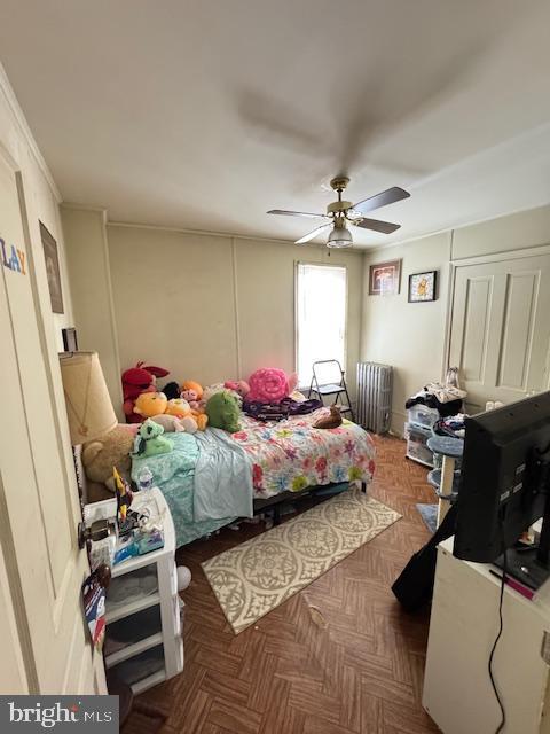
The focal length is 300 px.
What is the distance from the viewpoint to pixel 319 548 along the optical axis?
207cm

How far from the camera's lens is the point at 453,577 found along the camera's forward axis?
1062 mm

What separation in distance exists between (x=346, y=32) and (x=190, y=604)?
2.62 m

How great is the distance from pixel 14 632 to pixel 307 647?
154 cm

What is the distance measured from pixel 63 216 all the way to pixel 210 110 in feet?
5.60

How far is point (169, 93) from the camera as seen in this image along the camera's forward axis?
120 centimetres

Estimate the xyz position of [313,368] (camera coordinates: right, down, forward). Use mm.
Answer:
(515, 23, 4031)

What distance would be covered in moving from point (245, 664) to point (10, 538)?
151 centimetres

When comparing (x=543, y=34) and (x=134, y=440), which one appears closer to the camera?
(x=543, y=34)

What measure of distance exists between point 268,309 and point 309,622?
2.93 metres

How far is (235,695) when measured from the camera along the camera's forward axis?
1.30 metres

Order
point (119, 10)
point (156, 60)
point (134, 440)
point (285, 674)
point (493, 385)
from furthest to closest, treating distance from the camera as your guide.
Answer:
point (493, 385) → point (134, 440) → point (285, 674) → point (156, 60) → point (119, 10)

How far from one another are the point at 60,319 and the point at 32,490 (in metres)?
1.62

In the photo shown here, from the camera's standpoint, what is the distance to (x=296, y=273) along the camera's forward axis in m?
3.77

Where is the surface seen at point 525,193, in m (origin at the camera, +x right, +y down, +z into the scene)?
(1.86, -1.29, 2.23)

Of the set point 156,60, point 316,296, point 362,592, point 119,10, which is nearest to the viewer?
point 119,10

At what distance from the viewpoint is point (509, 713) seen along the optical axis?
36.2 inches

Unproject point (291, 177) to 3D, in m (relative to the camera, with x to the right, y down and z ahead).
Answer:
(0.10, -1.20, 1.90)

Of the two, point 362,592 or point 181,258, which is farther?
point 181,258

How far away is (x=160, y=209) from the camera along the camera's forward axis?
249 cm

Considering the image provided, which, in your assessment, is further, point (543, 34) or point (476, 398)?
point (476, 398)

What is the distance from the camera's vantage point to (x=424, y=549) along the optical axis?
1595mm

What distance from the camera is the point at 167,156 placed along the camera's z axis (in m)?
1.66
